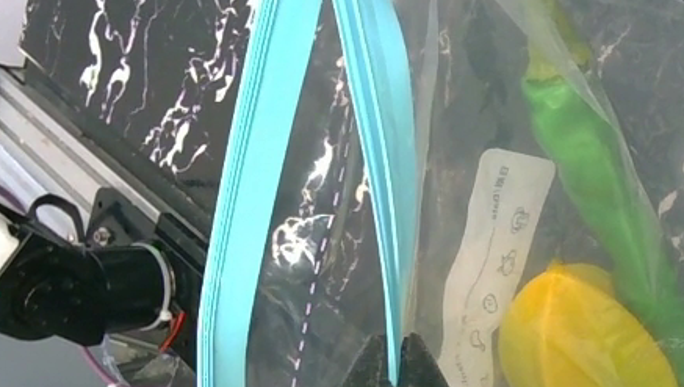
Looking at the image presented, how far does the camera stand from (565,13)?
0.33 meters

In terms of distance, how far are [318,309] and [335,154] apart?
9.9 cm

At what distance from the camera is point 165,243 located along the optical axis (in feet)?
1.71

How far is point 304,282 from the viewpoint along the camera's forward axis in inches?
17.28

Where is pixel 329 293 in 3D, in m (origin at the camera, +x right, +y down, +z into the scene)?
(-0.007, 0.064, 0.427)

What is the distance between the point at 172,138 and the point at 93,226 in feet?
0.40

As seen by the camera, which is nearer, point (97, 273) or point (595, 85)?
point (595, 85)

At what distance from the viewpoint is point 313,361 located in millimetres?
438

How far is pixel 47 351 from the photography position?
0.65 m

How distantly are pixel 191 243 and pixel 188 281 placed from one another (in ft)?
0.09

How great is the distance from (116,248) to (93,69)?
17.3 centimetres

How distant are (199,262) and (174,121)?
105mm

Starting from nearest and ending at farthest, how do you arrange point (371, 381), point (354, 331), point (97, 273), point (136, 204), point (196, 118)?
1. point (371, 381)
2. point (354, 331)
3. point (97, 273)
4. point (196, 118)
5. point (136, 204)

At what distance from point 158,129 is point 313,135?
157mm

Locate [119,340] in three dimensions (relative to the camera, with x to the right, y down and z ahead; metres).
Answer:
(-0.179, 0.120, 0.559)

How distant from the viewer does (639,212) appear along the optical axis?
11.89 inches

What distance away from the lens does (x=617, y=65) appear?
31.2 cm

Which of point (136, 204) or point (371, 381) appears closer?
point (371, 381)

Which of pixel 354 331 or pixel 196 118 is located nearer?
pixel 354 331

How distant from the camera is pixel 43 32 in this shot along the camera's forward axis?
0.63 metres

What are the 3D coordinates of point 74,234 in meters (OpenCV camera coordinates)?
(-0.225, 0.036, 0.594)

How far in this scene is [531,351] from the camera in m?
0.23

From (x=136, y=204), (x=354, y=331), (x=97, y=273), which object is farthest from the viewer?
(x=136, y=204)
